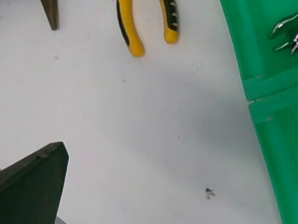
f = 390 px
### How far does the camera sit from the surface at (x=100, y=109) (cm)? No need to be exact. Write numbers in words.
thirty-nine centimetres

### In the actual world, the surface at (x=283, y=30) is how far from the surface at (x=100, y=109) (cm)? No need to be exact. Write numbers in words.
nineteen centimetres

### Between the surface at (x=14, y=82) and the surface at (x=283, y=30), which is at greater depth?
the surface at (x=14, y=82)

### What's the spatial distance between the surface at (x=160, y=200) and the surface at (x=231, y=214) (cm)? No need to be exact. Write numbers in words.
seven centimetres

